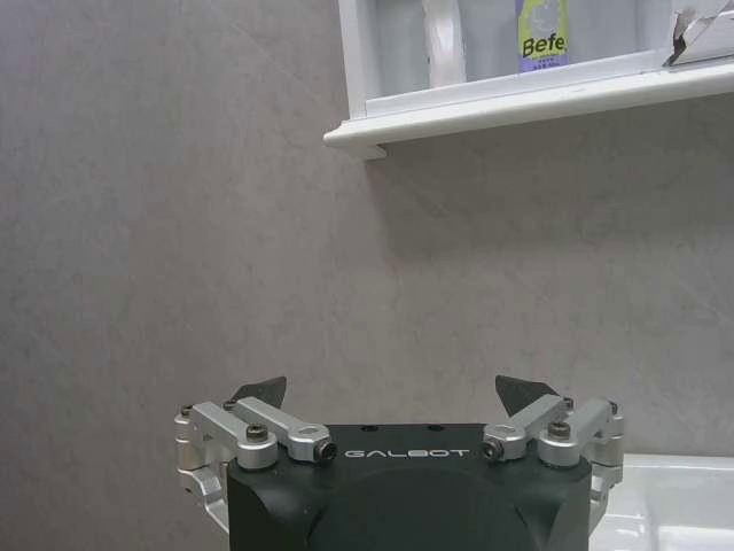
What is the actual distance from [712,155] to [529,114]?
0.708 feet

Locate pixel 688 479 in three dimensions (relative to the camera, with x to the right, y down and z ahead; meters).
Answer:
(0.336, 0.208, 0.469)

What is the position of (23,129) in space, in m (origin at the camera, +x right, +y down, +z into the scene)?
(-0.532, -0.234, 0.688)

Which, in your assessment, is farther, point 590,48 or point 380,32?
point 380,32

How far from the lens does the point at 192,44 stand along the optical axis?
23.41 inches

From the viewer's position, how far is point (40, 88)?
669mm

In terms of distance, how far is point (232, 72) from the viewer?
0.59m

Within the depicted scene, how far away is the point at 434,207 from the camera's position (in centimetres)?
53.0

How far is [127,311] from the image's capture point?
68.0cm

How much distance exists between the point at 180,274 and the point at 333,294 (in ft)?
0.77

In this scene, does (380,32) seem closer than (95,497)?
Yes

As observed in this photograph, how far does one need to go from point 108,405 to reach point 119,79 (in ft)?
1.62

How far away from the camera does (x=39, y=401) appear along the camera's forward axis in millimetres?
756

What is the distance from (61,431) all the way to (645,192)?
0.92 metres

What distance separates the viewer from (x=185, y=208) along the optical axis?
2.066ft

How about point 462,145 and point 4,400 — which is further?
point 4,400

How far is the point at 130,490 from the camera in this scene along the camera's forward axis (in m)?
0.73

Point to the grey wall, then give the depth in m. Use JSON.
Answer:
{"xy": [173, 229], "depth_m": 0.639}
